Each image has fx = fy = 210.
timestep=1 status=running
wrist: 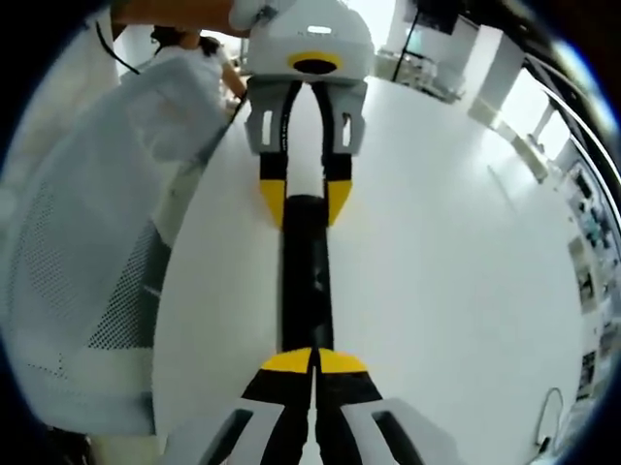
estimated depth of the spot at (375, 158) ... 10.1 inches.
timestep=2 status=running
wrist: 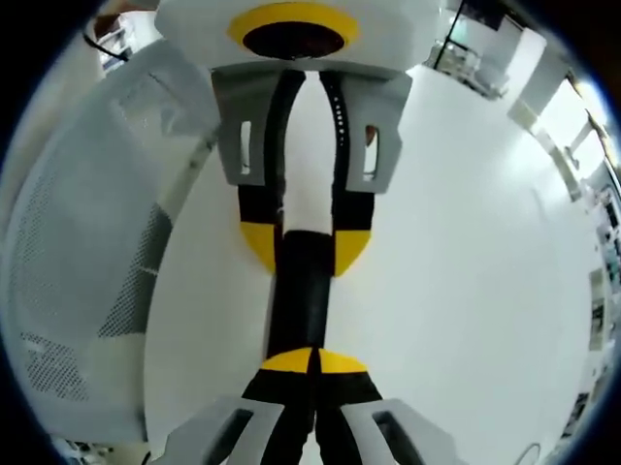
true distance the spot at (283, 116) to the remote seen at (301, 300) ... 4.4 inches.
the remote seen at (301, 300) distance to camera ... 5.2 inches.
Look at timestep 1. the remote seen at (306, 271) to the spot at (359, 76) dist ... 6.0 inches.
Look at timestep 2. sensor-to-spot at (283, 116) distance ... 3.7 inches.
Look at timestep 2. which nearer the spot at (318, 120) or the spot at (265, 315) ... The spot at (265, 315).
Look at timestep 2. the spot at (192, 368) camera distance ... 4.7 inches.
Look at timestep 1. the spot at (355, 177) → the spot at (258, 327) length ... 7.6 inches.
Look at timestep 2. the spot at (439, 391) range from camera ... 4.7 inches.
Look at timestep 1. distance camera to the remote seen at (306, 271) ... 6.3 inches.
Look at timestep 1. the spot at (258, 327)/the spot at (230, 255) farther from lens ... The spot at (230, 255).
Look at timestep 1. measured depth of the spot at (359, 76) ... 3.9 inches.
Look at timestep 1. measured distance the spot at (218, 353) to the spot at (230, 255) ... 3.3 inches.
